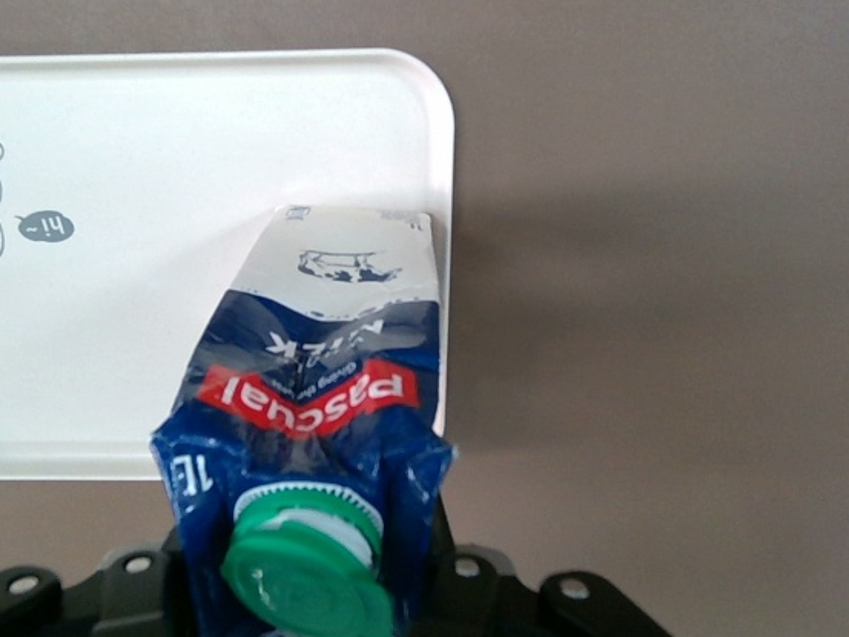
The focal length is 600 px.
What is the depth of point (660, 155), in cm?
28.7
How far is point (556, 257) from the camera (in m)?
0.302
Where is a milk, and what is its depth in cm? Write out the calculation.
Pixel: (313, 455)
Edges: (152, 439), (438, 435)
Size in the image = √((438 - 152)² + (439 - 435)²) = 286 px
True size ≈ 5.7 cm
Distance = focal length × true size / size in the image = 600 × 5.7 / 286 = 12.0 cm
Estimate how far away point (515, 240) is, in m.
0.300
